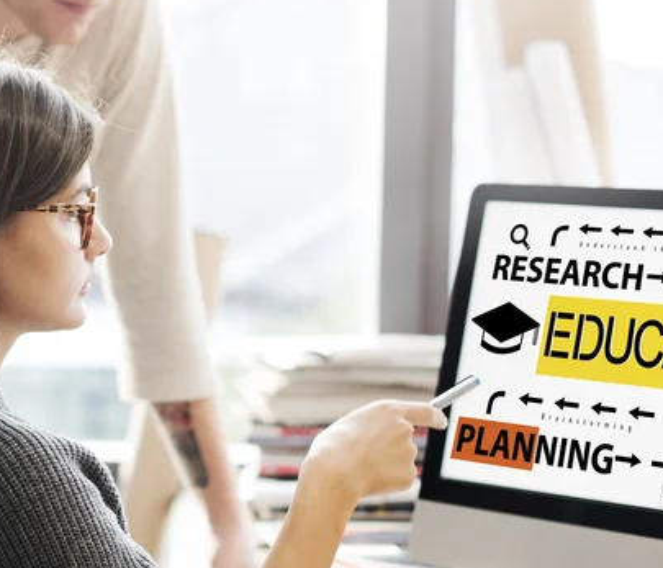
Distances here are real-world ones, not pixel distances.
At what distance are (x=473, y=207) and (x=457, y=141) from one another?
2.20 feet

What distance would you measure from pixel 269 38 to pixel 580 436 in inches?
44.9

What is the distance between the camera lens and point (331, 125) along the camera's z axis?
2078 mm

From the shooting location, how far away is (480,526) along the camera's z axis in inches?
47.4

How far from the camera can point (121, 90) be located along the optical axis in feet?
5.21

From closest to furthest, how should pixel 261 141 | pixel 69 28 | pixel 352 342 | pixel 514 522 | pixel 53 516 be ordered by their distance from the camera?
pixel 53 516
pixel 514 522
pixel 69 28
pixel 352 342
pixel 261 141

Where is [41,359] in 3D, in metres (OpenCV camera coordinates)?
(-0.50, 0.13, 2.13)

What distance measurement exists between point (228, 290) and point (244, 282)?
0.11 feet

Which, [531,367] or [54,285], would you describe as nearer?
[54,285]

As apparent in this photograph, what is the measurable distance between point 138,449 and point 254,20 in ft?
2.66

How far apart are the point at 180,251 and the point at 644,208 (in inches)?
24.6

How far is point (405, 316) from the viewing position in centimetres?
198

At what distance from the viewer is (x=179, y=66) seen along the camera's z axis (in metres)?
2.11

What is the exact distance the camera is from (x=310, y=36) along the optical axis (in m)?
2.08

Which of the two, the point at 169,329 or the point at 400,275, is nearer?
the point at 169,329

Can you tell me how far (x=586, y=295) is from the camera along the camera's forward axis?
122cm

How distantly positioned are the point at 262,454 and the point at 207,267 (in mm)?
265

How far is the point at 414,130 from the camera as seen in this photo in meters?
1.94

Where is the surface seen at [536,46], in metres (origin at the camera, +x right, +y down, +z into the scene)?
(0.28, -0.32, 1.67)

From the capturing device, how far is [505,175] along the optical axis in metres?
1.71

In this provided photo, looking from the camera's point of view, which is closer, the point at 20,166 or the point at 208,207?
the point at 20,166

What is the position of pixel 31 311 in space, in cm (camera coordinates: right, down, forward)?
(-25, 2, 104)

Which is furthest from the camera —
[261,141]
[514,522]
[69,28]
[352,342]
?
[261,141]
